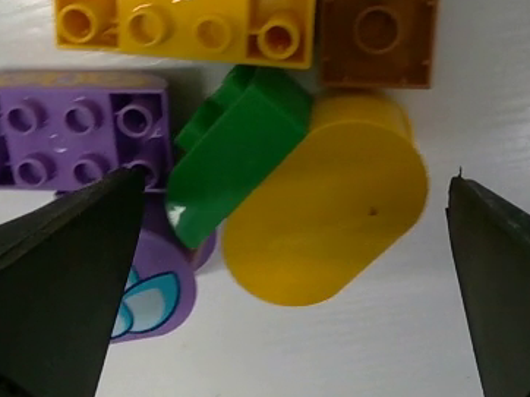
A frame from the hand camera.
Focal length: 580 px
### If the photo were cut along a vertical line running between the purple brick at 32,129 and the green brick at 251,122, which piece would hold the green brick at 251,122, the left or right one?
right

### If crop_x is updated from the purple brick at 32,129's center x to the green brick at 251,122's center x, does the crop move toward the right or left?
right

